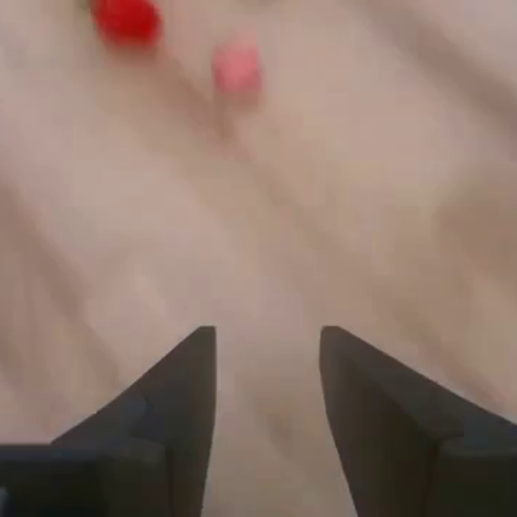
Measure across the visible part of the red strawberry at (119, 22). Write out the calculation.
Real size ≈ 4.0 cm
Edges: (96, 22), (160, 22)
Size in the image = 160 - 96 = 64 px
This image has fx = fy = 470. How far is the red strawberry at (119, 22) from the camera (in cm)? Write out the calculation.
Depth = focal length · real size / size in the image = 470 · 4.0 / 64 = 29.4 cm
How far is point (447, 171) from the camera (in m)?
0.265
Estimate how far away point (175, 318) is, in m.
0.252
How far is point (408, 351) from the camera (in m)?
0.240
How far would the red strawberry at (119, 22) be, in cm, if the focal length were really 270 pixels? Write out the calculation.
Depth = focal length · real size / size in the image = 270 · 4.0 / 64 = 16.9 cm
